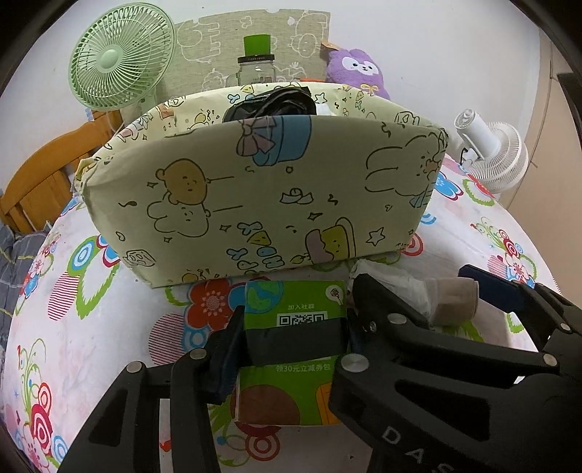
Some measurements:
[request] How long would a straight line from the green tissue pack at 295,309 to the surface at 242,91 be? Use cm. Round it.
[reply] 20 cm
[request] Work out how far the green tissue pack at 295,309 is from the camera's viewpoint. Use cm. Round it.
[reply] 10 cm
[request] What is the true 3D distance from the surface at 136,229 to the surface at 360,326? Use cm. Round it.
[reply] 12 cm
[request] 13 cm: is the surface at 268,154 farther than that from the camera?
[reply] No
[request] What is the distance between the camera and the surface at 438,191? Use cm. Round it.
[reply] 22 cm
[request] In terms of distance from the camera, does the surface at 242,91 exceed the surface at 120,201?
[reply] Yes
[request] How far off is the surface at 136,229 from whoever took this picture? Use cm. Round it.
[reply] 9 cm
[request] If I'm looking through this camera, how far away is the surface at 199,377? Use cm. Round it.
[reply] 6 cm
